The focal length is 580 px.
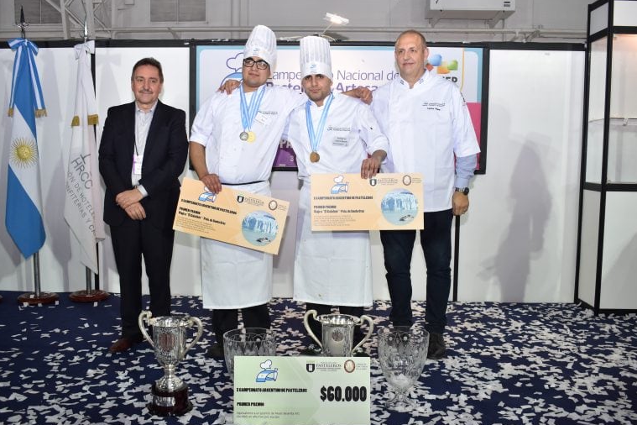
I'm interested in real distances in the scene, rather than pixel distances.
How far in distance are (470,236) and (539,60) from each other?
1335 millimetres

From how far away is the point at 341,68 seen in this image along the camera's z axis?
402 centimetres

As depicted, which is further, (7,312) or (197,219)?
(7,312)

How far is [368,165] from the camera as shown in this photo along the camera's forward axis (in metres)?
2.59

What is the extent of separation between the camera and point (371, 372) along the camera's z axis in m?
2.69

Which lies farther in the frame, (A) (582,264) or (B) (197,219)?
(A) (582,264)

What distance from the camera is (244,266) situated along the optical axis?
9.07ft

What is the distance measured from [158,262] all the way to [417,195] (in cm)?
138

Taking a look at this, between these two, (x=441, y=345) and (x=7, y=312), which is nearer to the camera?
(x=441, y=345)

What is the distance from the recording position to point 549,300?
13.8ft

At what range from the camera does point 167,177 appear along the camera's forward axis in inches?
115

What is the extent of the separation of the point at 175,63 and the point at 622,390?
3373mm

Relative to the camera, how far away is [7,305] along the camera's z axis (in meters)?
3.94

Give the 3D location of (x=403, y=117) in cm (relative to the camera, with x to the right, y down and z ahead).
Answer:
(42, -47, 286)

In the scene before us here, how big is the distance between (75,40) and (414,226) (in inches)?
116

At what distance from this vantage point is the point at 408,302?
2974 millimetres

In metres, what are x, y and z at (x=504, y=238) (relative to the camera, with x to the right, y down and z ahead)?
(1.35, 0.19, 4.18)

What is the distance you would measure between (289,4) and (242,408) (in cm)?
702

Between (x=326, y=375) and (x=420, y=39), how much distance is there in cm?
165

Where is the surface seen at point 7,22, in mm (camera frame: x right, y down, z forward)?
(-4447, -2715, 8252)

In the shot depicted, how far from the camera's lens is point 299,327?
344 cm
